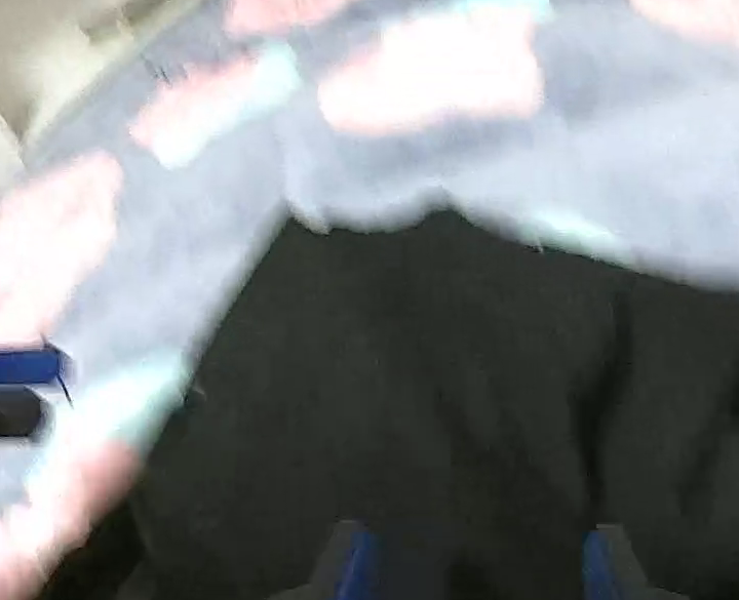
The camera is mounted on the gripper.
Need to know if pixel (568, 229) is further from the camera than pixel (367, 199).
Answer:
no
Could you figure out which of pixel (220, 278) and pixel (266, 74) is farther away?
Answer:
pixel (266, 74)
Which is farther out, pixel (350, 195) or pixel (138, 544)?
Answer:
pixel (350, 195)
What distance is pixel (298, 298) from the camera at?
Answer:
42.4 cm
